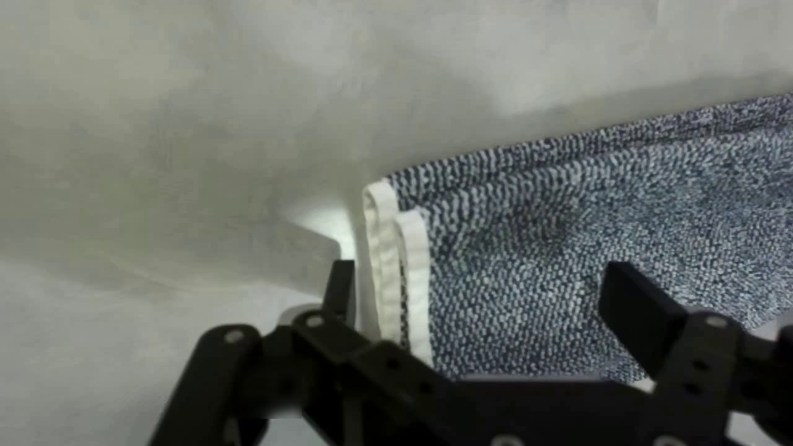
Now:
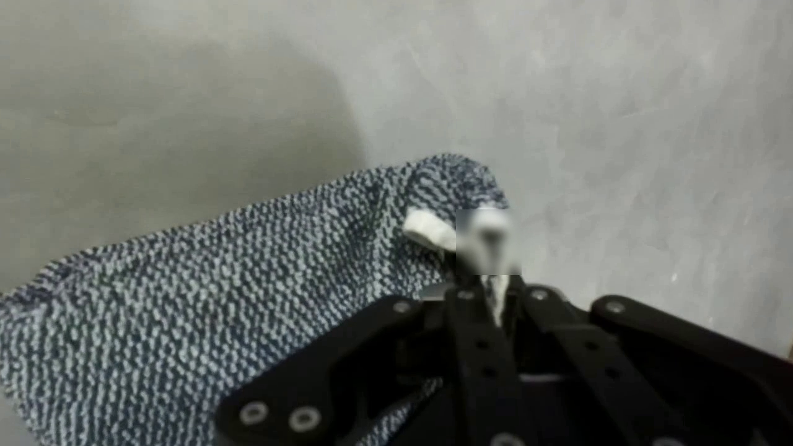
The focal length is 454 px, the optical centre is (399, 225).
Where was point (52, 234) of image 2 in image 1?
hidden
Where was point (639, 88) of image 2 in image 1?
out of view
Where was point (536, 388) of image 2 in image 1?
on the gripper
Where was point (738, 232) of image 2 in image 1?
out of view
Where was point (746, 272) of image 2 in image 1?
out of view
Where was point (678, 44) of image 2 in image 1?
out of view
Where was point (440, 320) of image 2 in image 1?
on the gripper
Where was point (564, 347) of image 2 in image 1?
on the gripper
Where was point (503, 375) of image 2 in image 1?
on the gripper
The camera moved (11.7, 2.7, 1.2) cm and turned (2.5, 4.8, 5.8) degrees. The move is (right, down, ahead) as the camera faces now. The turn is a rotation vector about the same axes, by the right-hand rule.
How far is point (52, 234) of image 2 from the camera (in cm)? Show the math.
Same point in image 1: hidden, so can't triangulate
Depth by eye ≈ 16.4 cm
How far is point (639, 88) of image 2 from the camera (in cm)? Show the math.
Same point in image 1: out of view, so can't triangulate
Depth by eye ≈ 30.8 cm
